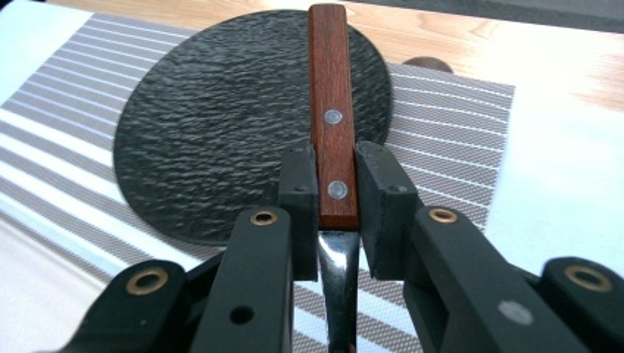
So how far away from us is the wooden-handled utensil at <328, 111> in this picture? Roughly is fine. 10 centimeters.
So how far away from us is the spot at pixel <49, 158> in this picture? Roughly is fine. 28 centimeters.
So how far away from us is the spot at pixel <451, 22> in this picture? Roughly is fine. 30 centimeters.
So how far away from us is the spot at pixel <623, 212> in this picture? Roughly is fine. 17 centimeters.
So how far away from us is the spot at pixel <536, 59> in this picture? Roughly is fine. 26 centimeters.
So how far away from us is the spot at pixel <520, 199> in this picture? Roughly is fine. 19 centimeters.
